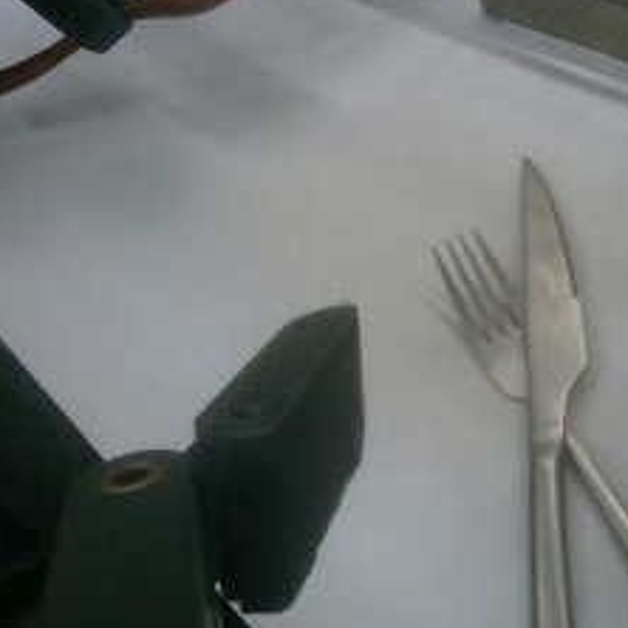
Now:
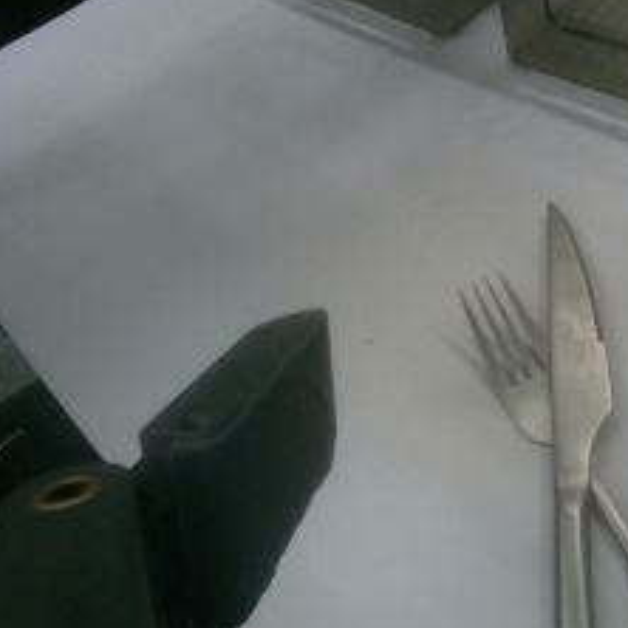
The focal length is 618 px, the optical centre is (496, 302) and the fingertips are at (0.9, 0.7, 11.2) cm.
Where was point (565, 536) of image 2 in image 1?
[540, 489]
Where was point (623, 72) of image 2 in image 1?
[599, 23]
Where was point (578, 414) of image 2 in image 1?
[553, 369]
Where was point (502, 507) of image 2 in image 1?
[478, 463]
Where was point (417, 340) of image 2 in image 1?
[391, 299]
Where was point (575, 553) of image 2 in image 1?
[550, 505]
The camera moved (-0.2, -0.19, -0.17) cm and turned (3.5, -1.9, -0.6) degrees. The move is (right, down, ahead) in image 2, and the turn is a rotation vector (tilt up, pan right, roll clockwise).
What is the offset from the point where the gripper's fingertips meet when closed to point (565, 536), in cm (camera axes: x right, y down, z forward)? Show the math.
Same point in image 1: (540, 489)
Lens distortion: small
Corrected for the turn = (540, 489) rotated by (-3.5, 1.9, 0.6) degrees = (560, 532)
Parallax in x = 560 - 565 = -5 px, too small to triangulate
Estimated depth ≈ 18.5 cm
Right of the camera = (x - centre x) * depth / focal length = (565 - 496) * 18.5 / 618 = 2.1 cm
Down from the camera = (y - centre y) * depth / focal length = (536 - 302) * 18.5 / 618 = 7.0 cm
Offset = (right, down, depth) - fingertips = (2.1, 7.0, 18.5) - (0.9, 0.7, 11.2) = (1.2, 6.3, 7.3) cm
Would the fingertips close on that exact spot? no
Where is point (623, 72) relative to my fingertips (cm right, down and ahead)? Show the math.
Same point in image 1: (599, 23)
Lens distortion: small
Corrected for the turn = (599, 23) rotated by (-3.5, 1.9, 0.6) degrees = (620, 67)
Parallax in y = 67 - 72 = -5 px, too small to triangulate
Estimated depth ≈ 28.1 cm
Right of the camera = (x - centre x) * depth / focal length = (623 - 496) * 28.1 / 618 = 5.8 cm
Down from the camera = (y - centre y) * depth / focal length = (72 - 302) * 28.1 / 618 = -10.5 cm
Offset = (right, down, depth) - fingertips = (5.8, -10.5, 28.1) - (0.9, 0.7, 11.2) = (4.9, -11.2, 16.9) cm
Would the fingertips close on that exact spot? no
